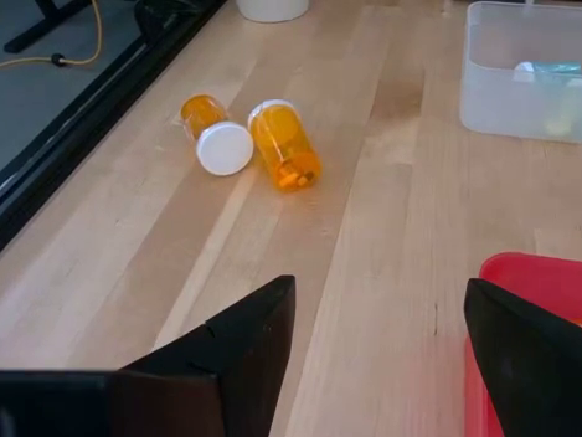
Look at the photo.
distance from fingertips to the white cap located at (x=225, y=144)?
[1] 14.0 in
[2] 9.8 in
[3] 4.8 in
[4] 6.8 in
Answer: [2]
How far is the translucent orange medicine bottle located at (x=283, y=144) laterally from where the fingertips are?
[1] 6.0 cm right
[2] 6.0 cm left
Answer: [2]
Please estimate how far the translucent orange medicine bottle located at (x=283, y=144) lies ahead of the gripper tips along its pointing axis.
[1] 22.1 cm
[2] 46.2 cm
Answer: [1]
